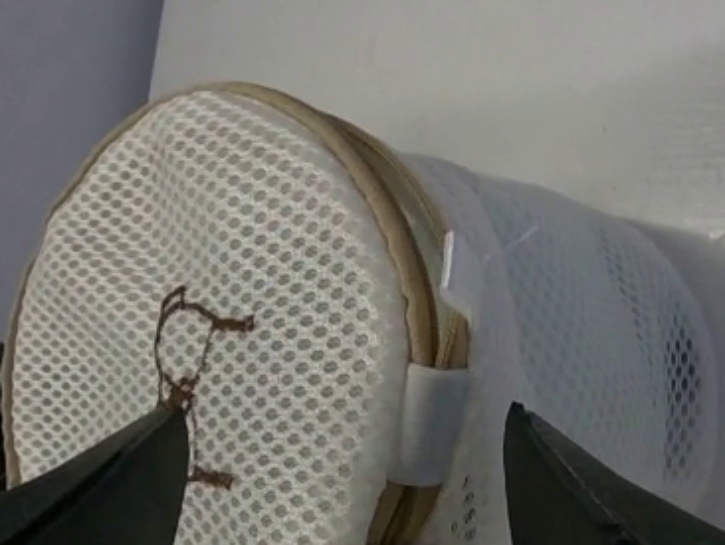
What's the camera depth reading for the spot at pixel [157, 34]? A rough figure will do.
Approx. 0.82 m.
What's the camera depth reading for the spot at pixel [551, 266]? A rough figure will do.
Approx. 0.21 m.
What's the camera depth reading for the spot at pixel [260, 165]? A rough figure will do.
Approx. 0.19 m.
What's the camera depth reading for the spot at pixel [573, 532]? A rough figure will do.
Approx. 0.10 m.
